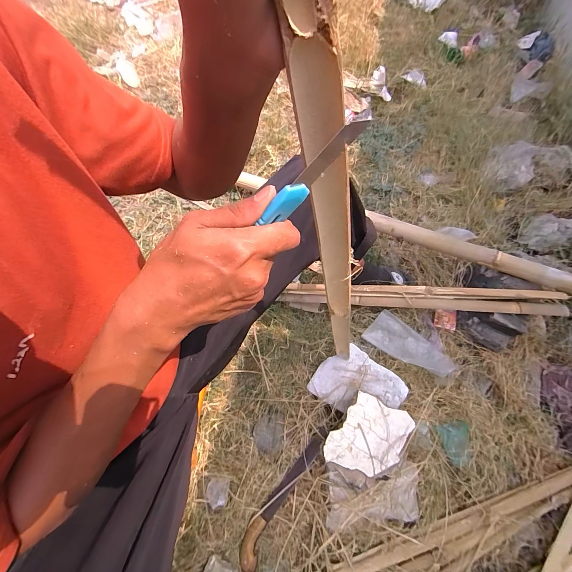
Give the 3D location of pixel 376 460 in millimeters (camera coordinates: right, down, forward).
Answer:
(180, 349, 551)

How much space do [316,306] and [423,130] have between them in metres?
0.840

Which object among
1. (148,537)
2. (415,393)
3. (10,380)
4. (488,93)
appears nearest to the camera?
(10,380)

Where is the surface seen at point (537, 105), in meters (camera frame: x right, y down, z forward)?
(1.103, -0.791, 1.203)

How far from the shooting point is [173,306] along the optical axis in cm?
18.7

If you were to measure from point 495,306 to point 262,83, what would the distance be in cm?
79.6

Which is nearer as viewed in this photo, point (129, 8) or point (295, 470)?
point (295, 470)

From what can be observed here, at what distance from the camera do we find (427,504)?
0.582 m

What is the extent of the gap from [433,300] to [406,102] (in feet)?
2.891

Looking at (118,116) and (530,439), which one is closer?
(118,116)

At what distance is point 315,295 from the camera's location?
759mm

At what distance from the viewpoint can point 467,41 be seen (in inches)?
54.79

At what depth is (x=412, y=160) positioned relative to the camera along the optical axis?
1007mm

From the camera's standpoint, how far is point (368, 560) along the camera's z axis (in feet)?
1.862

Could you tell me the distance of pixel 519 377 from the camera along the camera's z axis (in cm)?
76.3

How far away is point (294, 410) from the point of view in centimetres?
67.9

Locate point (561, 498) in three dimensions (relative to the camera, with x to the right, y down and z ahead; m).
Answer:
(0.632, 0.486, 0.637)

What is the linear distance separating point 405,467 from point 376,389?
161mm

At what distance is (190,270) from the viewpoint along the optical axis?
0.178m

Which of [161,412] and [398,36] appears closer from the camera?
[161,412]

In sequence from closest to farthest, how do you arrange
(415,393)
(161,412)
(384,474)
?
(161,412) → (384,474) → (415,393)

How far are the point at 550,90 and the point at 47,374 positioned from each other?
1.891 metres

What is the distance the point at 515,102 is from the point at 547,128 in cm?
17.4
